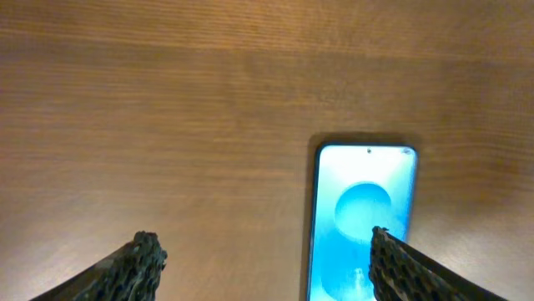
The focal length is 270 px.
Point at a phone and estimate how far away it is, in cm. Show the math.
Position in the image: (364, 176)
Edges: (311, 220), (407, 226)
Size in the image = √((407 − 311)² + (226 − 220)²) = 96 px
Real size ≈ 7.2 cm
Depth = focal length × real size ÷ size in the image = 270 × 7.2 ÷ 96 = 20.2 cm
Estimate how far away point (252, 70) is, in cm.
17.4
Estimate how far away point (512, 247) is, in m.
0.223
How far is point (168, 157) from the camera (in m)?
0.178
